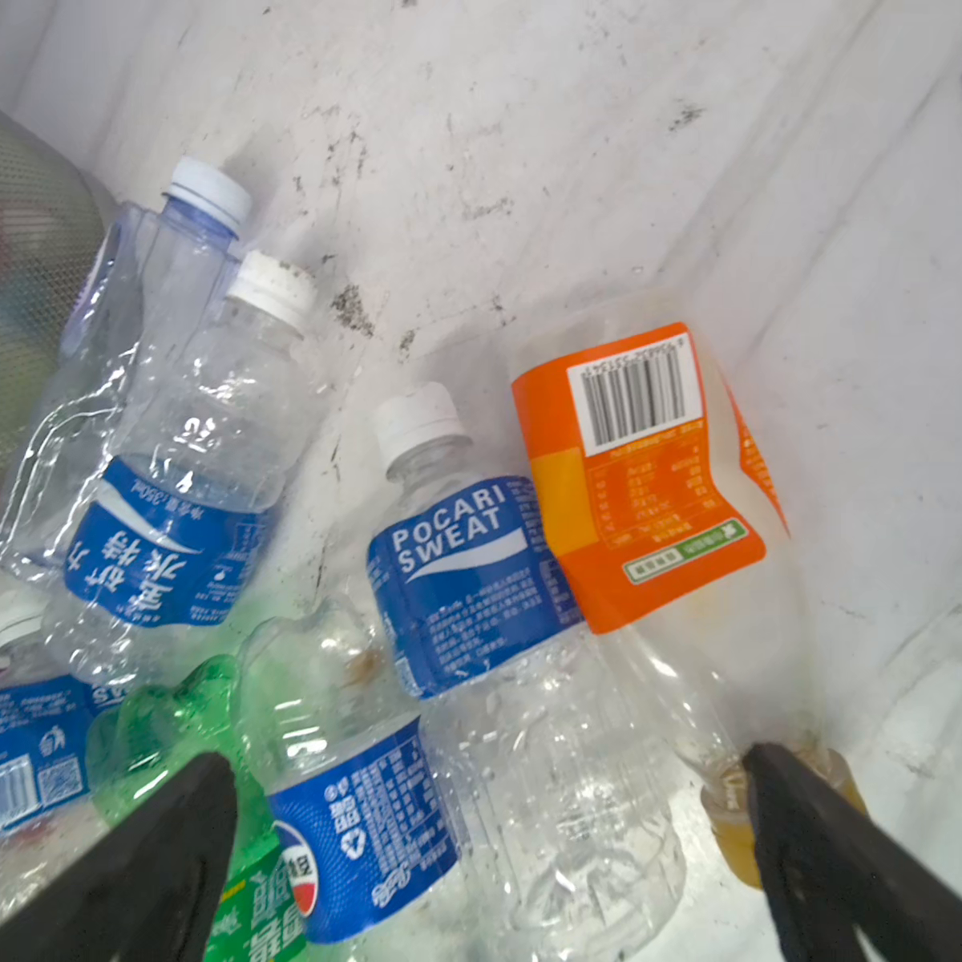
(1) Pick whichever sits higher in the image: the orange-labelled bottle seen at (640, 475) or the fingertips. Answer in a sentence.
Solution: The orange-labelled bottle seen at (640, 475) is higher in the image.
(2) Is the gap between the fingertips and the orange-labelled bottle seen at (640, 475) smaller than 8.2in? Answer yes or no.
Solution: Yes
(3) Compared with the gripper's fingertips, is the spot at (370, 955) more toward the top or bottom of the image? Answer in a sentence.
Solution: The spot at (370, 955) is closer to the bottom edge than the gripper's fingertips.
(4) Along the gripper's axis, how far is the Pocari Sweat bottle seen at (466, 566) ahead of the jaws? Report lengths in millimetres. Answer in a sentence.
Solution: The fingertips would draw even with the Pocari Sweat bottle seen at (466, 566) after a forward move of 62mm.
